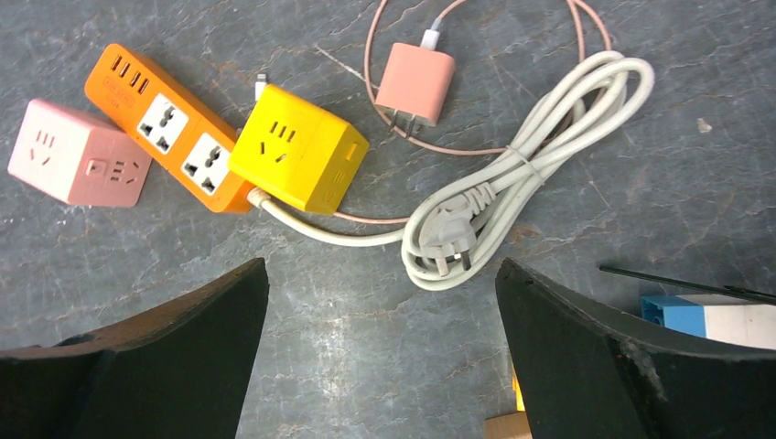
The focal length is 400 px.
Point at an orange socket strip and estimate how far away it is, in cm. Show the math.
Position in the image: (152, 107)
Edge pixels: (152, 156), (201, 102)
Apparent size = √((201 − 152)² + (156 − 102)²) = 73 px
Real size ≈ 5.3 cm
Distance from the camera = focal length × real size / apparent size = 400 × 5.3 / 73 = 29.0 cm
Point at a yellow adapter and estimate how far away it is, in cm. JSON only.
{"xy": [300, 148], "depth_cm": 23.2}
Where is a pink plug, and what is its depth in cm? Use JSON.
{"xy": [76, 159], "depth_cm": 27.0}
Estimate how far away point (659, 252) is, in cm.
24.3
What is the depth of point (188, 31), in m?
0.32
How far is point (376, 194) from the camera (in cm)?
28.4
